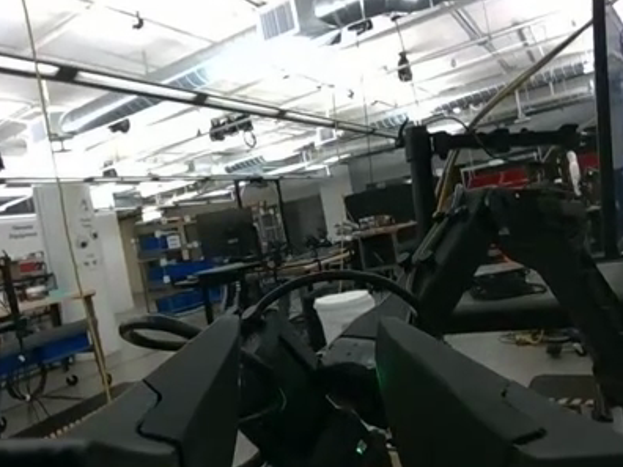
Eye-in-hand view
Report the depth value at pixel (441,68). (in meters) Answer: 5.632 meters.
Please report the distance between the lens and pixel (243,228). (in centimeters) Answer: 503.5 centimeters.
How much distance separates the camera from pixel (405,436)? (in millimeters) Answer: 90 millimeters.
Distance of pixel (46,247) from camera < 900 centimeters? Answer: Yes.
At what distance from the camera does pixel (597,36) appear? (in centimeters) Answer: 85.5 centimeters.
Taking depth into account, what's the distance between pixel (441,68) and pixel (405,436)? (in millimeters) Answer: 5980 millimeters.
